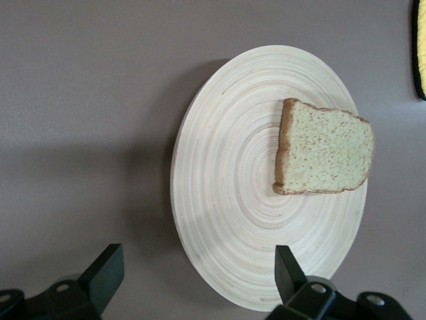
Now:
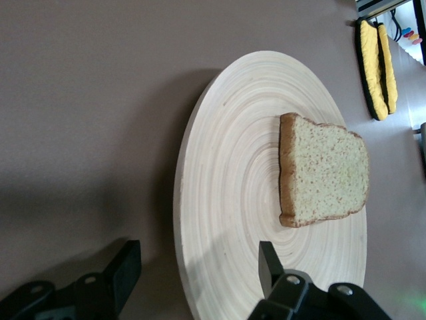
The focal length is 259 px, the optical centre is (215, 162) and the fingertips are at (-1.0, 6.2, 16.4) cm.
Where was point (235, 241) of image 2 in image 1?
[225, 198]
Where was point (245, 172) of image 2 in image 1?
[242, 146]
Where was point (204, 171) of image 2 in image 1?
[200, 144]
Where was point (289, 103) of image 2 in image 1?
[295, 88]
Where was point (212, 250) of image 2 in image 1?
[202, 201]
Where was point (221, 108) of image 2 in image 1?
[219, 96]
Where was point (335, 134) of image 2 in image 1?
[338, 118]
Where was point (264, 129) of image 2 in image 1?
[265, 111]
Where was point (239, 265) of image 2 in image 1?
[226, 215]
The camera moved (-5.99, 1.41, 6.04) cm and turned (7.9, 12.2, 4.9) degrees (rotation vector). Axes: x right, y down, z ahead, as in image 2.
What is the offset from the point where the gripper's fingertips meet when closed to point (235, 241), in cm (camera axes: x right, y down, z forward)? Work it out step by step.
Same point in image 1: (225, 198)
Lens distortion: small
Corrected for the turn = (225, 198) rotated by (-7.9, -12.2, -4.9) degrees = (174, 238)
Parallax in x = 174 - 235 = -61 px
Pixels from centre = 174 - 215 = -41 px
Depth = (focal length * move right - pixels from centre * move ahead) / parallax = (259 * (-5.99) - (-41) * 6.04) / (-61) = (-1551.41 - (-247.64)) / (-61) = -1303.77 / (-61) = 21.4 cm
Right of the camera = (x - centre x) * depth / focal length = (235 - 215) * 21.4 / 259 = 1.7 cm
Down from the camera = (y - centre y) * depth / focal length = (241 - 162) * 21.4 / 259 = 6.5 cm
Offset = (right, down, depth) - fingertips = (1.7, 6.5, 21.4) - (-1.0, 6.2, 16.4) = (2.7, 0.3, 5.0) cm
Between the fingers? no
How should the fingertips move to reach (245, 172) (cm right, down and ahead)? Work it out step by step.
Same point in image 1: (242, 146)
Lens distortion: small
Corrected for the turn = (242, 146) rotated by (-7.9, -12.2, -4.9) degrees = (187, 182)
Parallax in x = 187 - 245 = -58 px
Pixels from centre = 187 - 215 = -28 px
Depth = (focal length * move right - pixels from centre * move ahead) / parallax = (259 * (-5.99) - (-28) * 6.04) / (-58) = (-1551.41 - (-169.12)) / (-58) = -1382.29 / (-58) = 23.8 cm
Right of the camera = (x - centre x) * depth / focal length = (245 - 215) * 23.8 / 259 = 2.8 cm
Down from the camera = (y - centre y) * depth / focal length = (172 - 162) * 23.8 / 259 = 0.9 cm
Offset = (right, down, depth) - fingertips = (2.8, 0.9, 23.8) - (-1.0, 6.2, 16.4) = (3.8, -5.3, 7.4) cm
Between the fingers? no
